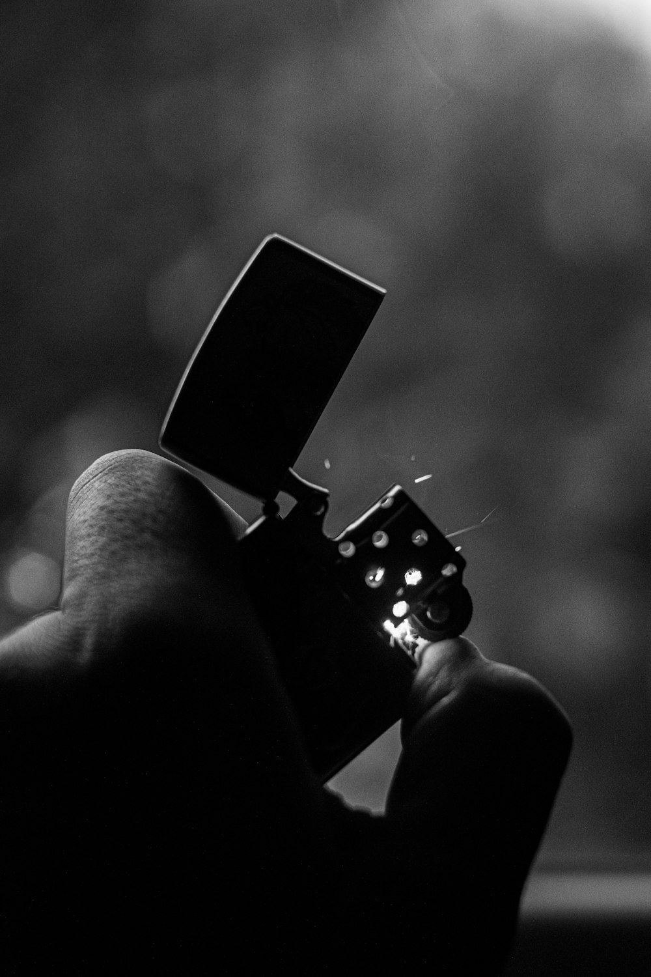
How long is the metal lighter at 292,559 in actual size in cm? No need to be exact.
about 8 cm
